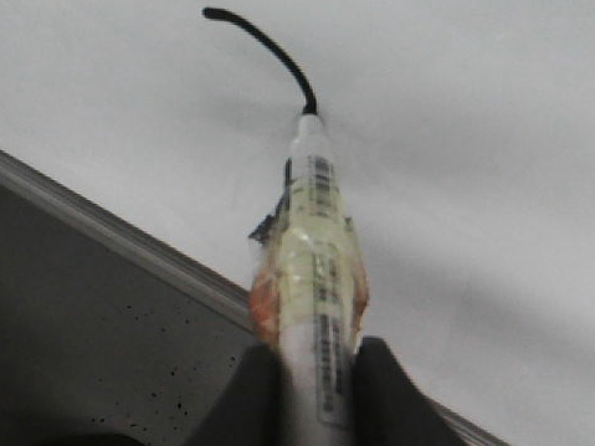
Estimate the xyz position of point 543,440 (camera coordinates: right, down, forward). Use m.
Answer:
(0.089, 0.079, 0.219)

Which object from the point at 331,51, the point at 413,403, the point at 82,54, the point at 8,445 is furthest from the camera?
the point at 8,445

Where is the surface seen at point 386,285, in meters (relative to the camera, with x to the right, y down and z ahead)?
(0.031, 0.021, 0.208)

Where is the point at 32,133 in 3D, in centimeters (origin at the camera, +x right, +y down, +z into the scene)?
(-10.5, -3.6, 24.8)

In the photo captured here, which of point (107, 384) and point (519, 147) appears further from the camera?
point (107, 384)

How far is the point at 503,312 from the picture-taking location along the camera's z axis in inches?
7.55

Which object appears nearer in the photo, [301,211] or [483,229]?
[301,211]

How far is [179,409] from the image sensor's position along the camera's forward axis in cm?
106.9

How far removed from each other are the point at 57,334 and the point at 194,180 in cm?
98.8

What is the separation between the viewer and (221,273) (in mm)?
248

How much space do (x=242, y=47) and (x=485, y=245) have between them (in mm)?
92

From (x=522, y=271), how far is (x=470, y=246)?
17 mm

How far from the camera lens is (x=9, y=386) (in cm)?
108.8

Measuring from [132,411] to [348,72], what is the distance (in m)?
1.023

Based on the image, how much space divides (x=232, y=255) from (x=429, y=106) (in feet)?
0.353

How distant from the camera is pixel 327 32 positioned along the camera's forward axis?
16.1 centimetres

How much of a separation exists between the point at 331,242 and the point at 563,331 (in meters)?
0.096

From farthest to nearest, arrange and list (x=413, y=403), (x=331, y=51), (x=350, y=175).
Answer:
(x=350, y=175) → (x=331, y=51) → (x=413, y=403)

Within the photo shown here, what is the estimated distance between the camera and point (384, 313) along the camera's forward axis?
218 millimetres

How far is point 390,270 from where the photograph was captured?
0.204 metres

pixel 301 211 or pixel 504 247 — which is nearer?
pixel 301 211

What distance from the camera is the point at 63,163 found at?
25.1cm

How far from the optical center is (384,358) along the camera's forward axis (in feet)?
0.346
